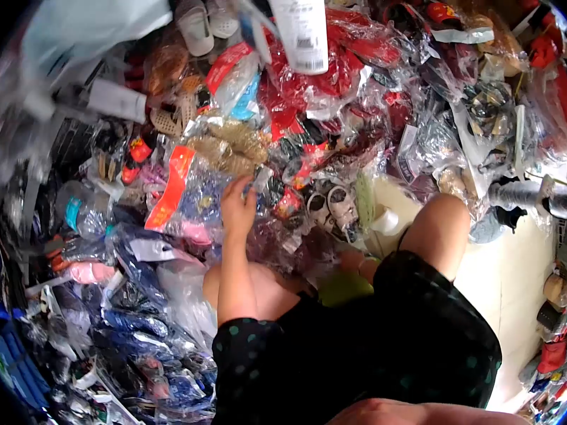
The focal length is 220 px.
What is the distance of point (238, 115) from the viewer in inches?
22.31

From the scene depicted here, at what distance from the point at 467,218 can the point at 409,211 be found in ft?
1.336

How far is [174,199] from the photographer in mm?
490

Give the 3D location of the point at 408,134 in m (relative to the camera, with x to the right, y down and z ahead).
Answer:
(0.357, -0.226, 0.523)

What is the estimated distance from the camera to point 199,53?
1.269ft

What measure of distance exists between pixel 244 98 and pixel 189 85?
0.554 ft

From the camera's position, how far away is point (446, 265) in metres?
0.364

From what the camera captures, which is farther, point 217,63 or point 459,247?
point 217,63

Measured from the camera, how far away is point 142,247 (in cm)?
52.3

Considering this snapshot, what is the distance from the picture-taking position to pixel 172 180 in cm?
47.8

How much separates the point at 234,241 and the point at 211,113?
0.387m

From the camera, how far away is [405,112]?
537 mm

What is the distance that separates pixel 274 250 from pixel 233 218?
0.307 m

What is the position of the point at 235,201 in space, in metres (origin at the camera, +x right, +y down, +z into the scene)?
(-0.093, -0.022, 0.419)

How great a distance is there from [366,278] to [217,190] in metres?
0.434

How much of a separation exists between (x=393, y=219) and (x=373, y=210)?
110 millimetres

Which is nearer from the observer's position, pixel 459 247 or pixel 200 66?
pixel 459 247

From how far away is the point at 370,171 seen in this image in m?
0.692

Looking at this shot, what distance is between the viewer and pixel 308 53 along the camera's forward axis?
0.490 ft

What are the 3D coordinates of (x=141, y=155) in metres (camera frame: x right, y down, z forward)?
(-0.465, -0.185, 0.584)
